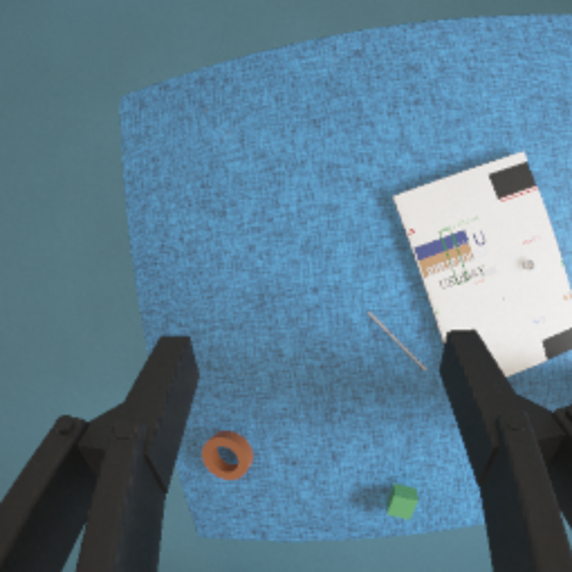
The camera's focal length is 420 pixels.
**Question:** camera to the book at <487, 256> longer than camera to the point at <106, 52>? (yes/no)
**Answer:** no

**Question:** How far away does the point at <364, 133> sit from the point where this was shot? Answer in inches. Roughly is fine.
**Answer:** 15 in

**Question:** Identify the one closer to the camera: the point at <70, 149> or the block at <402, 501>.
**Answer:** the block at <402, 501>

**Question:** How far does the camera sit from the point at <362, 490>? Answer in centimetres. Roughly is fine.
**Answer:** 41 cm

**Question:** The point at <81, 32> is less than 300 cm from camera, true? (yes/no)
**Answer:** yes

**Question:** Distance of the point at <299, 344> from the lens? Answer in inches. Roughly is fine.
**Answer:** 16 in

